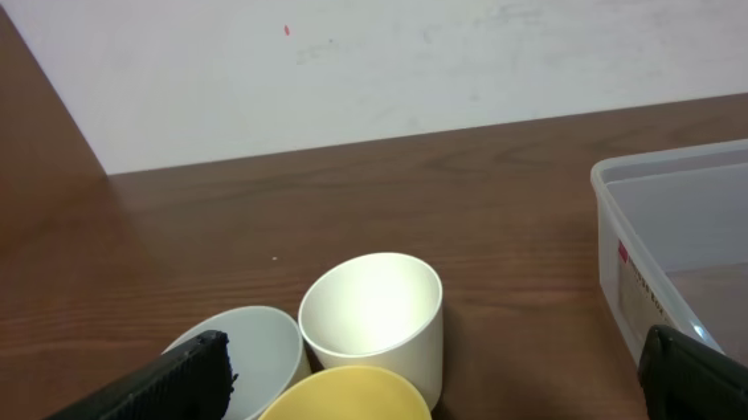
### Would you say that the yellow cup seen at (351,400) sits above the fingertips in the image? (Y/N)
N.

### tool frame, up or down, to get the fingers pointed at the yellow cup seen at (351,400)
down

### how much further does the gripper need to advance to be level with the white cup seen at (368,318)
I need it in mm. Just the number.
140

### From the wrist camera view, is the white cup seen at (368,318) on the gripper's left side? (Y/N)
Y.

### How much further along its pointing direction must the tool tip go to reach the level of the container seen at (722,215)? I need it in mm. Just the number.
196

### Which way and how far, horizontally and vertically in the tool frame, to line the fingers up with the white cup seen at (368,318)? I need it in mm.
left 36, then down 115

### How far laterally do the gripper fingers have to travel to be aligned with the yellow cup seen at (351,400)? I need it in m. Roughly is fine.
left 0.03

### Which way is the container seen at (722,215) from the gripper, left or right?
right

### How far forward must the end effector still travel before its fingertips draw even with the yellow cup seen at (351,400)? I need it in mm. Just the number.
62

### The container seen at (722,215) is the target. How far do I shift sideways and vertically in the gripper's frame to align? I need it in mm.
right 210, then down 72

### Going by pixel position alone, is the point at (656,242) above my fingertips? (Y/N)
Y.

